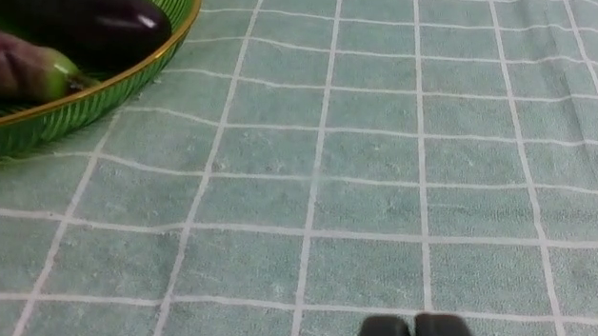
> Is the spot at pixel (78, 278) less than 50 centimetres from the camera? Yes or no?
yes
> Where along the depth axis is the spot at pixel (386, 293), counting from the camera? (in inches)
12.6 inches
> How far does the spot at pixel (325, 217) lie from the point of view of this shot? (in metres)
0.358 metres
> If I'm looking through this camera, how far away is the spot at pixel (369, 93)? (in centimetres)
43.8 centimetres
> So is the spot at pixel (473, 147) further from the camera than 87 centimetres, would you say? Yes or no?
no
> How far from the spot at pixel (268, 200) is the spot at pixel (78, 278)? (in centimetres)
8.2 centimetres
